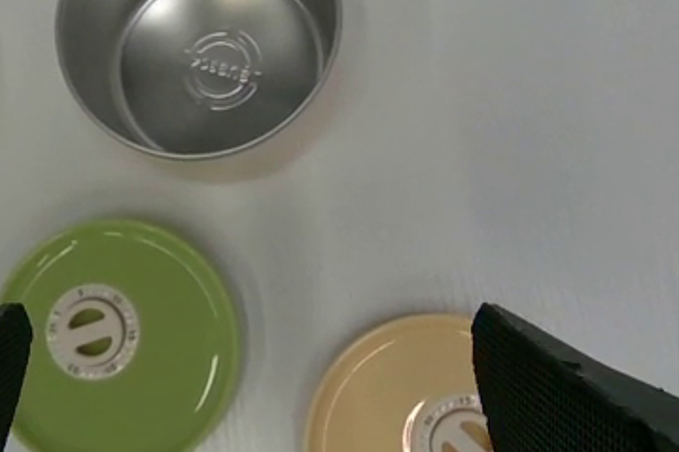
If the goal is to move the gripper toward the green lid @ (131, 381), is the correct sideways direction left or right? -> left
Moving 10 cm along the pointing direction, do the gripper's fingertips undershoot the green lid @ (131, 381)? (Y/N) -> N
